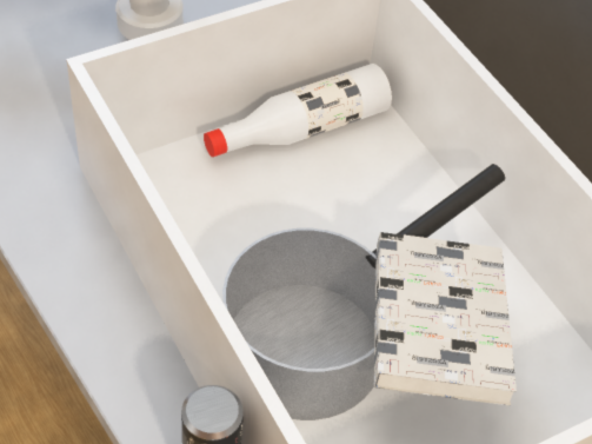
Q1. Which is the closer of the two, the can near (211, 443) or the bottle near (307, 111)?
A1. The can

Q2. In the actual world, the pot near (321, 306) is how far from the bottle near (307, 111)?
A2. 0.249 m

Q3. I'd like the distance from the camera to the pot near (321, 306).
A3. 1.170 m

Q4. what is distance of the surface at (360, 101) to the camera
A4. 1.312 m

Q5. the camera and the surface at (574, 322) less than 0.6 m apart? True or false?
A5. False

